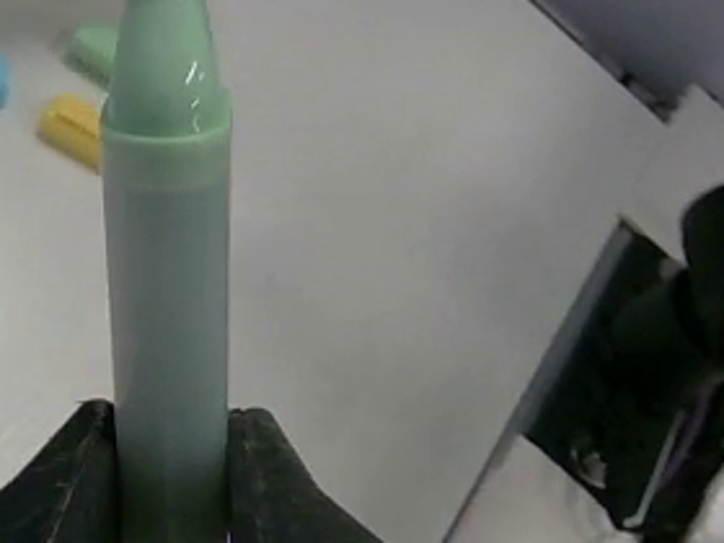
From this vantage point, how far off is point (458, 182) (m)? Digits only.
0.623
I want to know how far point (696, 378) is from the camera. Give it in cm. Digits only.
56.5
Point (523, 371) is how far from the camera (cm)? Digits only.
57.0
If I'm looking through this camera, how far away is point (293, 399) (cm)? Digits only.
47.9
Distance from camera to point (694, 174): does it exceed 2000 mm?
no
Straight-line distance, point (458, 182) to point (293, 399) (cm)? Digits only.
20.4
